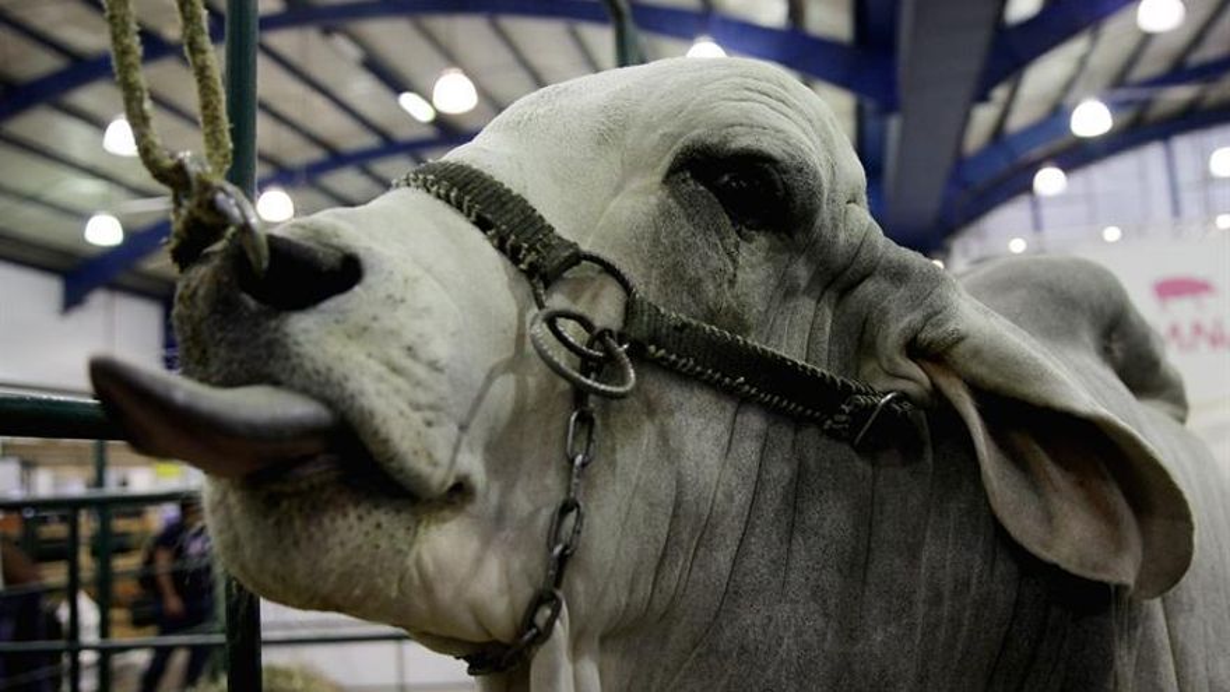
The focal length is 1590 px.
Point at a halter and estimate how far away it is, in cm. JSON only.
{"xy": [619, 350], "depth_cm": 106.7}
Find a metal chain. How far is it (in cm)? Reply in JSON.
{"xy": [558, 529], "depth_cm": 103.9}
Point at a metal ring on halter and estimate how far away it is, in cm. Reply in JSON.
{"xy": [575, 373], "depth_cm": 103.9}
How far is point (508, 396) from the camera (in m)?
1.031
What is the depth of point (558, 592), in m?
1.037
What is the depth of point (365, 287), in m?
0.964
